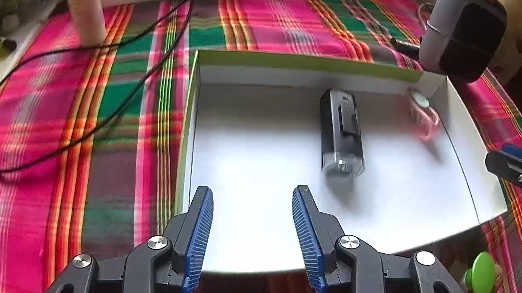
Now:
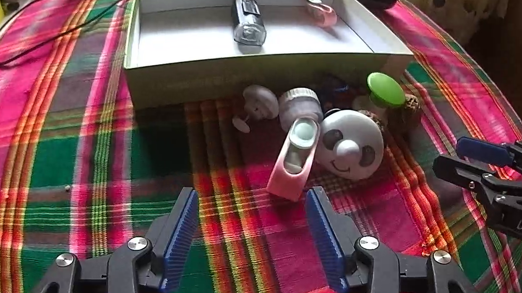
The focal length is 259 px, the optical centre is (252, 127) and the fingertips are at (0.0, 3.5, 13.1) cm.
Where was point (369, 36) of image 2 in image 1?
[469, 165]
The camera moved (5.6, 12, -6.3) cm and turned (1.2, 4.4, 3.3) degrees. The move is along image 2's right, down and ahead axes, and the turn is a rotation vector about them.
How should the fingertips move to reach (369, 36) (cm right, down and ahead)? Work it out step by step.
In image 1: (469, 165)
Lens distortion: too large to triangulate
Estimated depth ≈ 25.4 cm
Right of the camera ≈ 13.0 cm
Down from the camera ≈ -10.0 cm
Offset = (right, down, depth) - fingertips = (13.0, -10.0, 25.4) - (0.0, 3.5, 13.1) = (13.0, -13.5, 12.3) cm
Is that point where the fingertips would close? no
